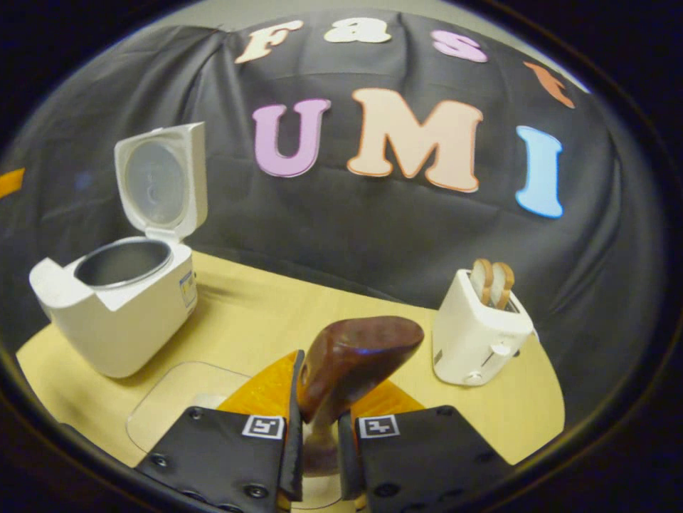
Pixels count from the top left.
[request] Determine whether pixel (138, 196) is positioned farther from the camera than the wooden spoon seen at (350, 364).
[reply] yes
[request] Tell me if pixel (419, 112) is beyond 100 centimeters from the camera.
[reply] no
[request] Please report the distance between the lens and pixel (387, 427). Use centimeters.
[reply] 6.0 centimeters
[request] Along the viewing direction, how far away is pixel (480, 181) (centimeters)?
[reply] 53.8 centimeters
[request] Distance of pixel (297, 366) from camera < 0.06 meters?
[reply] no
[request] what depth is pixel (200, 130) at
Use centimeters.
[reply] 26.2 centimeters
